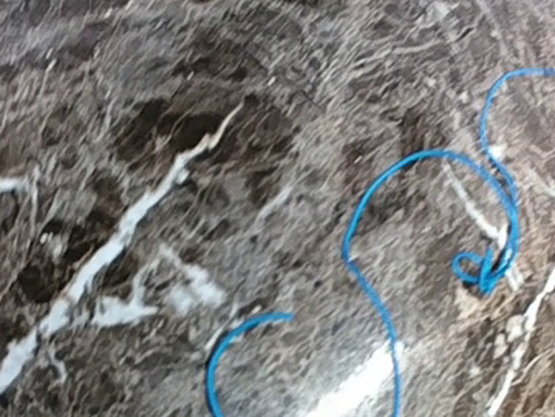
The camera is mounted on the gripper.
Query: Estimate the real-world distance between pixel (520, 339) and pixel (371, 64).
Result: Roughly 14.3 cm.
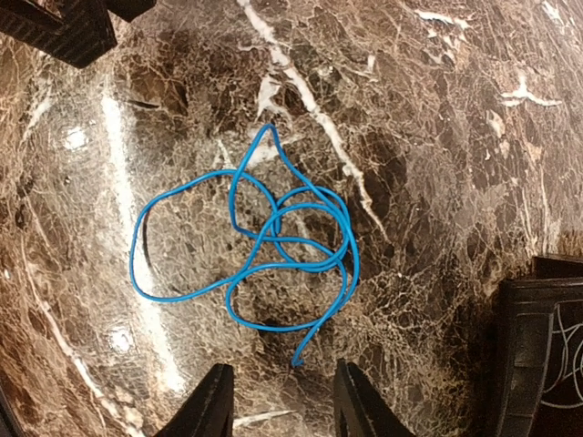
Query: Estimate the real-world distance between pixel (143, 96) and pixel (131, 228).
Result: Roughly 6.2 cm.
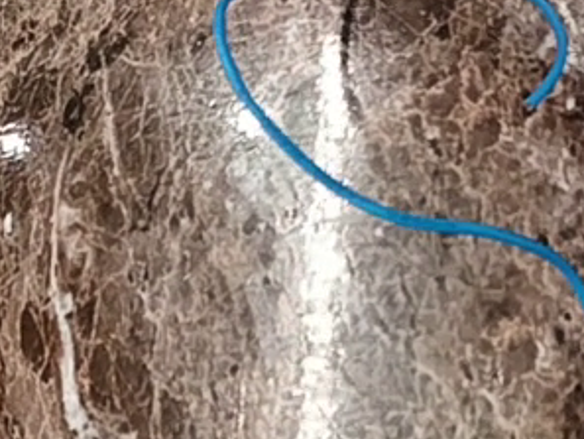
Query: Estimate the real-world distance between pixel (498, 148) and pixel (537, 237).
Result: Roughly 1.8 cm.
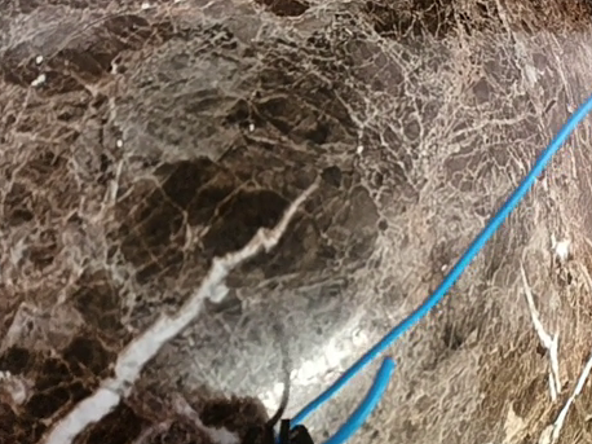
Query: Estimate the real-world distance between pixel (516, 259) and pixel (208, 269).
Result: Roughly 11.9 cm.
